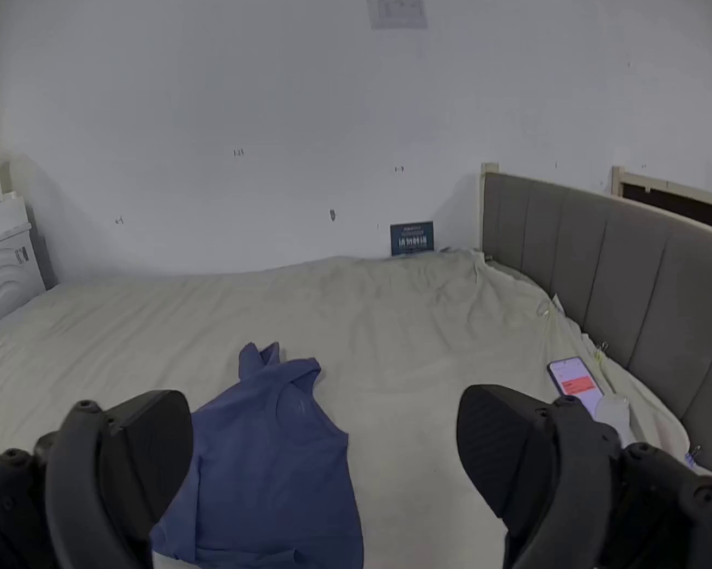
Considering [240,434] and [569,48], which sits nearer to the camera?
[240,434]

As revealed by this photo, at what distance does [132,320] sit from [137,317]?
27mm

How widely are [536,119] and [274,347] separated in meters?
1.315

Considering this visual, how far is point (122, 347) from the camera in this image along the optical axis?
0.653 m

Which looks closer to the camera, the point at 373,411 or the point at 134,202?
the point at 373,411

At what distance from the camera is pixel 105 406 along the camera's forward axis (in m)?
0.460

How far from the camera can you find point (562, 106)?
1.024 meters

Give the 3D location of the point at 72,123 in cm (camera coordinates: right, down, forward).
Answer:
(-133.3, -72.0, 89.4)

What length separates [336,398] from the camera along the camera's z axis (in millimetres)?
531

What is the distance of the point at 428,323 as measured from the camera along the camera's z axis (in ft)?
2.368

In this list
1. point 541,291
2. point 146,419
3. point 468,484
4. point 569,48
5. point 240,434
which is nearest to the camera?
point 146,419

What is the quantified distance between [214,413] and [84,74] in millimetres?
1571

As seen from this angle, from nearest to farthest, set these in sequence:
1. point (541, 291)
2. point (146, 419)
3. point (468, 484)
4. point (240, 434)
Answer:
1. point (146, 419)
2. point (468, 484)
3. point (240, 434)
4. point (541, 291)

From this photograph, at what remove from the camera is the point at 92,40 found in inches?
28.98

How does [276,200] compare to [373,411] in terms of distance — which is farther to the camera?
[276,200]

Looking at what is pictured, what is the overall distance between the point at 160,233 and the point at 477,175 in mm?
1357

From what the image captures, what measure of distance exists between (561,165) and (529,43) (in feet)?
1.823

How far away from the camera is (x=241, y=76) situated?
3.036 feet

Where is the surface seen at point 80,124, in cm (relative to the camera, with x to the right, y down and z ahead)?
(-126.6, -70.3, 90.5)

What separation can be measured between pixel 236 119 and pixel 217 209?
36.6 cm

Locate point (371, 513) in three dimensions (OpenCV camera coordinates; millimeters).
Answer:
(26, 298, 336)

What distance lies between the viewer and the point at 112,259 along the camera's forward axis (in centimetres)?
118.0

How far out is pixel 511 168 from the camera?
113.2cm
